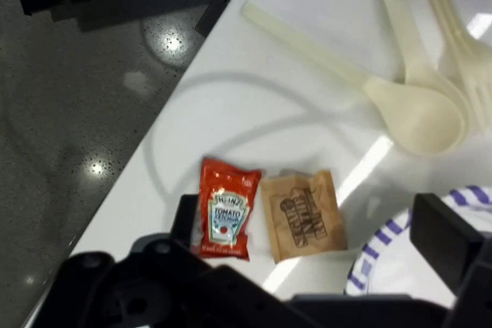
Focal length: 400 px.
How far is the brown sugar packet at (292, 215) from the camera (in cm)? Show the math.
Physical size ≈ 4.6 cm
Endpoints: (266, 221), (337, 207)
Apparent size = sqrt((337 - 266)^2 + (221 - 207)^2) = 72 px
Distance from the camera = focal length * physical size / apparent size = 400 * 4.6 / 72 = 25.6 cm
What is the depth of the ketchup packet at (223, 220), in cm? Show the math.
Physical size ≈ 6.3 cm
Endpoints: (218, 257), (232, 166)
Apparent size = sqrt((232 - 218)^2 + (257 - 166)^2) = 92 px
Distance from the camera = focal length * physical size / apparent size = 400 * 6.3 / 92 = 27.4 cm
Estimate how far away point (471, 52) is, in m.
0.23
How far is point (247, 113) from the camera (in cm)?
25.0
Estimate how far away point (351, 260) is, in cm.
27.3
